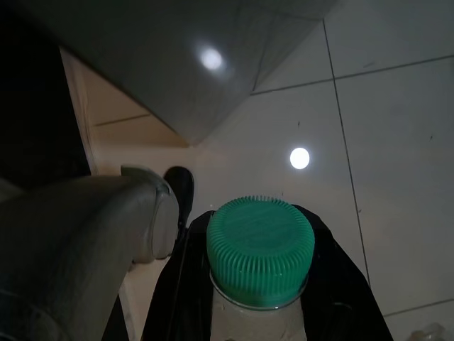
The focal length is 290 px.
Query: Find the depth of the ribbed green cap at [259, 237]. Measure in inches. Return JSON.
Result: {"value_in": 2.8}
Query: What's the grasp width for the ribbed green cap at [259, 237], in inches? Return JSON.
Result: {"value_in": 1.0}
